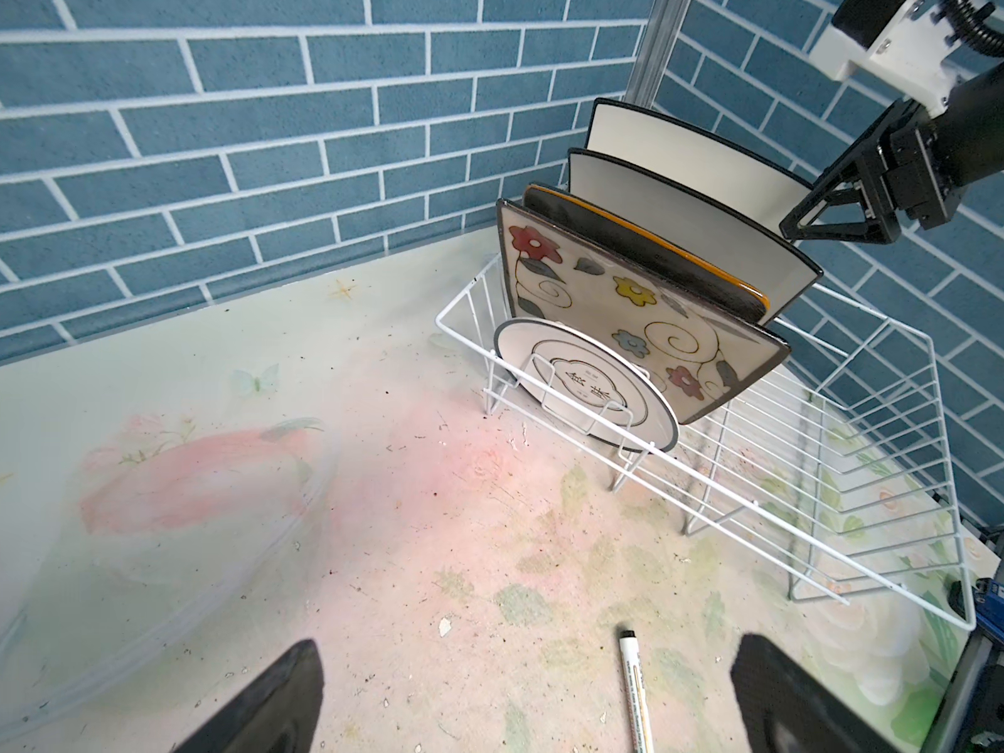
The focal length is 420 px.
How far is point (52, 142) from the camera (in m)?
0.326
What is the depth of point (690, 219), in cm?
32.7
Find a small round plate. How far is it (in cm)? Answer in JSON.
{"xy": [595, 378], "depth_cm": 36.0}
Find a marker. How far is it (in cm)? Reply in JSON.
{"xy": [628, 644], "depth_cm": 34.5}
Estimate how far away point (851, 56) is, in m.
0.258
